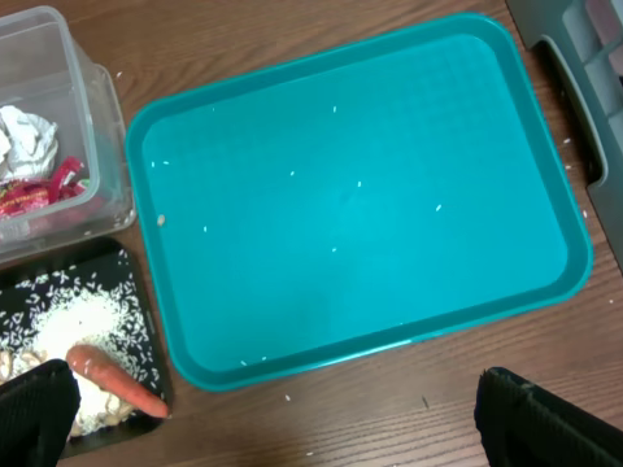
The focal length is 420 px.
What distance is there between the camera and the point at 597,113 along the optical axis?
39.6cm

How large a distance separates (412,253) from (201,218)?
0.703ft

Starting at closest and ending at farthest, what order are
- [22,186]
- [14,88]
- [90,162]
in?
[90,162] → [22,186] → [14,88]

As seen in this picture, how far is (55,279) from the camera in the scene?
420 millimetres

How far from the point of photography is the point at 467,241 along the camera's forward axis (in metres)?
0.425

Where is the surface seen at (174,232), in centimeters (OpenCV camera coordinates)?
(-14.2, -0.1, 42.6)

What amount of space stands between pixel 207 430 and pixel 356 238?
0.240 metres

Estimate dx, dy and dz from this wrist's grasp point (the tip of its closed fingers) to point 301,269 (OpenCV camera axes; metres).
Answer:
(-0.002, 0.002, 0.326)

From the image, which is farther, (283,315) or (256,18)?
(256,18)

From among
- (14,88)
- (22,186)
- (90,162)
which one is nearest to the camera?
(90,162)

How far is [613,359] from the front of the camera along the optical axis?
0.414 meters

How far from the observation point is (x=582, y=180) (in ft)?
1.433

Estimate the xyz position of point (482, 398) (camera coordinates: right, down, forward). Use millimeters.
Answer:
(38, 37, 98)

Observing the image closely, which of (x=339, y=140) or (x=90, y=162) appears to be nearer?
(x=90, y=162)

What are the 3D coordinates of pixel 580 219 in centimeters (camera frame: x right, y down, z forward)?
(25.4, -1.3, 41.7)

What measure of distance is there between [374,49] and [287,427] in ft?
1.287

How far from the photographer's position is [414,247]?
424 millimetres

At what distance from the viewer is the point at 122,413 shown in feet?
1.301

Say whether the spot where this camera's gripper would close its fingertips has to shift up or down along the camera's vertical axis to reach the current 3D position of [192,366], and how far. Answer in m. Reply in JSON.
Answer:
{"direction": "down", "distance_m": 0.096}

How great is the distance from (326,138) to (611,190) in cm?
26.8

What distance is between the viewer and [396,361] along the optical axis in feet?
1.358

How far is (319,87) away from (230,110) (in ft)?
0.321

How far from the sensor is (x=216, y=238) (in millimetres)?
425

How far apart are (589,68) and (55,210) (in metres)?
0.479

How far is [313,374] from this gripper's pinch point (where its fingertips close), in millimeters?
334

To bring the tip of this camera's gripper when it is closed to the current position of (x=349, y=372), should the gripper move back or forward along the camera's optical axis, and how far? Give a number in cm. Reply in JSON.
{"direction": "forward", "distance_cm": 31.8}

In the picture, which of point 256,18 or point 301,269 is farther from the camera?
point 256,18
